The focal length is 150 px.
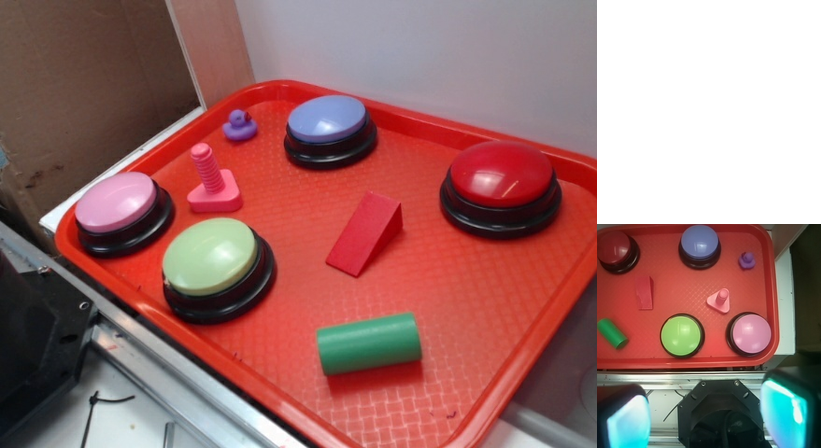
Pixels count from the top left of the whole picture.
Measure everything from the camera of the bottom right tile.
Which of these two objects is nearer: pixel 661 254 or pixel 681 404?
pixel 681 404

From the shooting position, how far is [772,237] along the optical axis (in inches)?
12.37

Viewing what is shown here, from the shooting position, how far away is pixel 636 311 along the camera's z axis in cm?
29.5

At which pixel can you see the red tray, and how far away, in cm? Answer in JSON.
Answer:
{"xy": [771, 294], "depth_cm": 30.1}

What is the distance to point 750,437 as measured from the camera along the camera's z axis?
19.7 cm

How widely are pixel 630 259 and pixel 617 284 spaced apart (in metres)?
0.06

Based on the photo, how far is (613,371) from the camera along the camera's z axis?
280 millimetres

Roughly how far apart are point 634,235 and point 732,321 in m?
0.27

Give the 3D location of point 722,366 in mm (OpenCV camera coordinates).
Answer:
(25, 55, 283)

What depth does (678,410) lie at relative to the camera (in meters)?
0.26

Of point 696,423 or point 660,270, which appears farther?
point 660,270

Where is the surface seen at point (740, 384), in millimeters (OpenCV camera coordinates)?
(56, 85, 268)

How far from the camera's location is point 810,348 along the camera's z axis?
33.7cm

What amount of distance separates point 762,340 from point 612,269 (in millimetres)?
316

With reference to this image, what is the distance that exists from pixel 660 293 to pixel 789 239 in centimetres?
25.6

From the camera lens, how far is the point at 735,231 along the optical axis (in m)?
0.32

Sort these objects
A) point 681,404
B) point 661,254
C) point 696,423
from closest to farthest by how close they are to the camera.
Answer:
1. point 696,423
2. point 681,404
3. point 661,254

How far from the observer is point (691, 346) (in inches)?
10.44
